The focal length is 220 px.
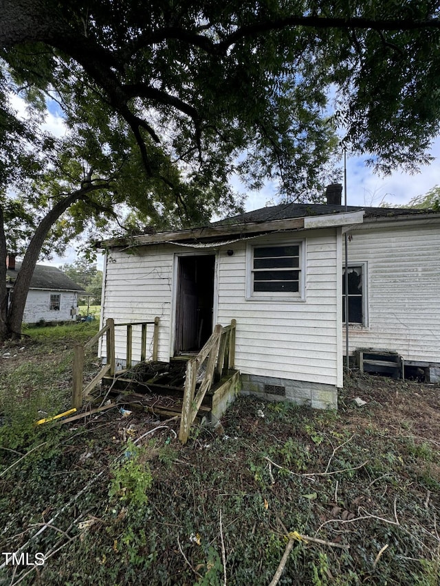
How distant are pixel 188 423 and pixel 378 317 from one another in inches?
202

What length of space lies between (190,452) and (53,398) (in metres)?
2.75

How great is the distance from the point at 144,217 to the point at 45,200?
4504 millimetres

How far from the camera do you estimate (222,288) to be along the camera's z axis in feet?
14.7

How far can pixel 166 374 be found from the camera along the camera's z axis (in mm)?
3953

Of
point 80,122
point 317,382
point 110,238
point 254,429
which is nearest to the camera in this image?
point 254,429

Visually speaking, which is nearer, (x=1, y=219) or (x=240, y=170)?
(x=240, y=170)

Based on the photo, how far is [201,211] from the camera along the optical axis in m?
8.35

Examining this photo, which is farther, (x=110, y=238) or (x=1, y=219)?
(x=1, y=219)

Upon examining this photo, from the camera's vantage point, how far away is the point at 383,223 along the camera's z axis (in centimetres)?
514

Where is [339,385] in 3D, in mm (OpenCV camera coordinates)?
(1958, 1512, 3584)

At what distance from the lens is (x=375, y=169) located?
4.52 meters

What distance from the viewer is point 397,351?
202 inches

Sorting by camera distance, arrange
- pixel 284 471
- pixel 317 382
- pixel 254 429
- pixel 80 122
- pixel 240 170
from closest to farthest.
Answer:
pixel 284 471 < pixel 254 429 < pixel 317 382 < pixel 240 170 < pixel 80 122

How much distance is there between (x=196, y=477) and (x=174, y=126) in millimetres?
7764

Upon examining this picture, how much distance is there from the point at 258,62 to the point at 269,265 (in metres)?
3.10

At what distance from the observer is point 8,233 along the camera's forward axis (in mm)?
10625

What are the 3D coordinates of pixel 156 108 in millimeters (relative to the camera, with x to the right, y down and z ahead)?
(-1592, -4628, 5465)

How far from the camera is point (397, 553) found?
1.60 meters

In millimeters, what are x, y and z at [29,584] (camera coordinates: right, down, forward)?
(-1198, 1841, 1376)

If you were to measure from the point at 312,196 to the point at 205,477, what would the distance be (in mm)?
6544

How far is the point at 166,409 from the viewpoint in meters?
3.05

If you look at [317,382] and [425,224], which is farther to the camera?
[425,224]
